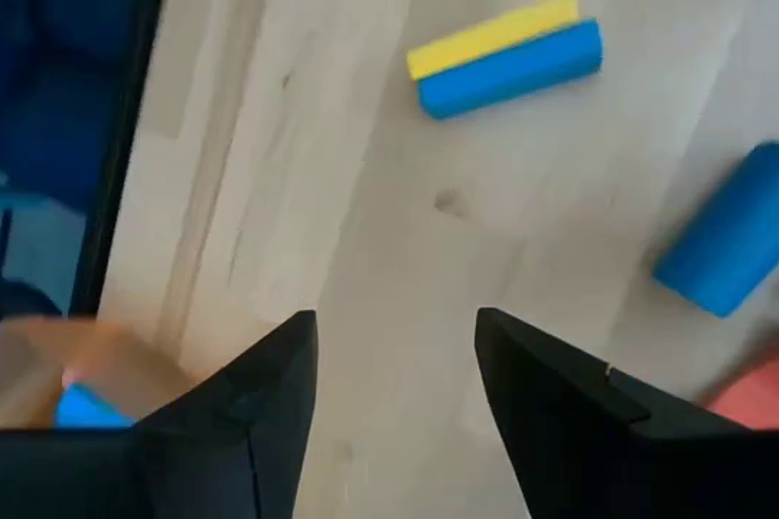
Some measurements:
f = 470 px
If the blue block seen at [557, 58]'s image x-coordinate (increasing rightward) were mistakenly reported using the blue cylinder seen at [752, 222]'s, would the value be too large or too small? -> too large
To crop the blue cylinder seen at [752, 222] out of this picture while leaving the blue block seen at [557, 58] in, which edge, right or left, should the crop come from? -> right
